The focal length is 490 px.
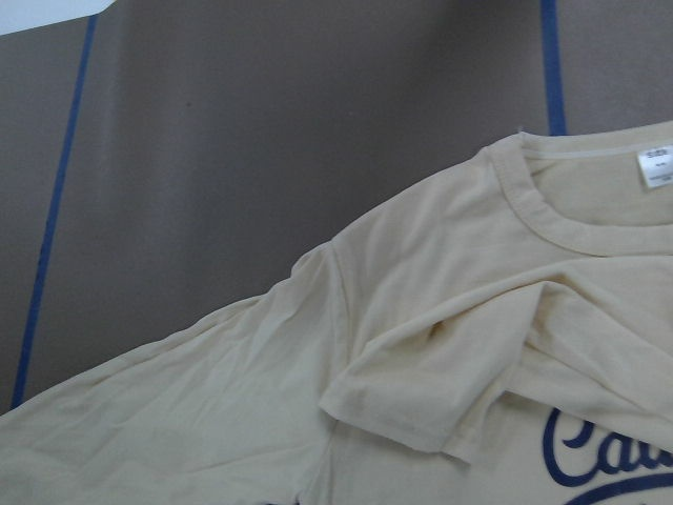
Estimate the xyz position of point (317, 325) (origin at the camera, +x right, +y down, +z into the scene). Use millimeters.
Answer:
(-14, 49, 319)

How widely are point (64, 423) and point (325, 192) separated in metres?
0.25

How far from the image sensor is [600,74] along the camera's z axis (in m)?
0.31

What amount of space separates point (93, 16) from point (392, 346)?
427 mm

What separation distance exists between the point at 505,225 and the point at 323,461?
0.595 feet

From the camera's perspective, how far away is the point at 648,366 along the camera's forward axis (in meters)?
0.26

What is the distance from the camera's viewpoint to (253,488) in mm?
303

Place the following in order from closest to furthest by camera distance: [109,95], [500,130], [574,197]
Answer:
1. [574,197]
2. [500,130]
3. [109,95]

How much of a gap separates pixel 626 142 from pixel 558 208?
0.190ft

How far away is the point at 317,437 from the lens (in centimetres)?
30.0

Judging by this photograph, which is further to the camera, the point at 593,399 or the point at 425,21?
the point at 425,21

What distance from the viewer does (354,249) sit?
32.3 centimetres

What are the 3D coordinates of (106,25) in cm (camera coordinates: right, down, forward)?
(-21.8, -21.2, 45.7)

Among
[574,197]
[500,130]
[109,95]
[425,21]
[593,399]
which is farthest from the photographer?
[109,95]

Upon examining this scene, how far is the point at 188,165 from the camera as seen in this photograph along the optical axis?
387 mm

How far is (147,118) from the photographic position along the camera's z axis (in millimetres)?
412

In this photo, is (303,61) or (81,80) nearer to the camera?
(303,61)

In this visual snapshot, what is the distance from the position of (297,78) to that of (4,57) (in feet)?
1.08

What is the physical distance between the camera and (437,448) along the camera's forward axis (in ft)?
0.90

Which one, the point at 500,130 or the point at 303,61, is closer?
the point at 500,130

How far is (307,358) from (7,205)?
31.7 centimetres

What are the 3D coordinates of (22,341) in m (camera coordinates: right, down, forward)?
(-0.252, 0.072, 0.387)

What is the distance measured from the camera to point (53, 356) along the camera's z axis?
375mm
